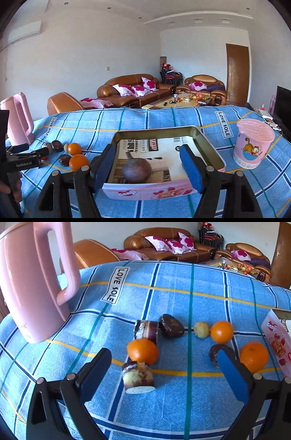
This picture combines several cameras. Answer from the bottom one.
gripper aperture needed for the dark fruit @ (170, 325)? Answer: 4.1 centimetres.
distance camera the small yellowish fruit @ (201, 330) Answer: 18.2 centimetres.
